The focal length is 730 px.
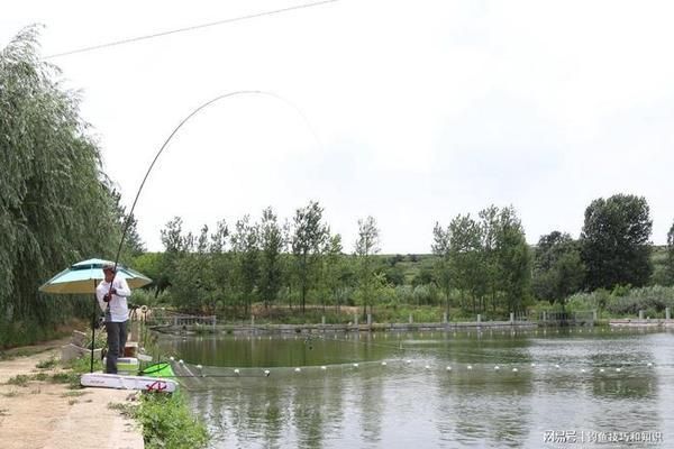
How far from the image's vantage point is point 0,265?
15695 mm

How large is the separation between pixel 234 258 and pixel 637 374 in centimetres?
3788

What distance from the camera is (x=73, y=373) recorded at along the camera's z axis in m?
12.6

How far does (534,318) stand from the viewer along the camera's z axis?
61.8 meters

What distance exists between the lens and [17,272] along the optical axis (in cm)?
1762

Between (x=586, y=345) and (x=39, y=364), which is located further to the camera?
(x=586, y=345)

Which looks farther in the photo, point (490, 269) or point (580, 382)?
point (490, 269)

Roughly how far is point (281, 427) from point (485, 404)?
471 cm

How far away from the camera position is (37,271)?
18.0 meters

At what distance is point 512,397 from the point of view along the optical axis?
15969 millimetres

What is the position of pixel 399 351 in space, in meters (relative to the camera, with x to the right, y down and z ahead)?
(2.60, 5.32, 30.30)

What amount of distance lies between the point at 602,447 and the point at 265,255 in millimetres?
44690

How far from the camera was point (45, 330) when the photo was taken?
2027 cm

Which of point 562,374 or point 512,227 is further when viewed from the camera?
point 512,227

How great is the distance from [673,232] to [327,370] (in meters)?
66.5

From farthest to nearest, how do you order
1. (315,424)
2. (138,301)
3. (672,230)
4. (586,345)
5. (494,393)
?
1. (672,230)
2. (138,301)
3. (586,345)
4. (494,393)
5. (315,424)

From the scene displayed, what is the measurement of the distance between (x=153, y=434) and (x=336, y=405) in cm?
691

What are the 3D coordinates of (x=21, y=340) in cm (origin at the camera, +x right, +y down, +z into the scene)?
(-810, 299, 1864)

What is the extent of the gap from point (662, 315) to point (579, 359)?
38108 millimetres

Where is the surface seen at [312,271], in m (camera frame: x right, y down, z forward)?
(-1.82, 3.52, 54.72)

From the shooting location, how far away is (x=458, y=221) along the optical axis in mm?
60625

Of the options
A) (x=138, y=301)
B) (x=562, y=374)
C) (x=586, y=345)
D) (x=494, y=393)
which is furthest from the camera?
(x=138, y=301)

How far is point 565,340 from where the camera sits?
37.3m
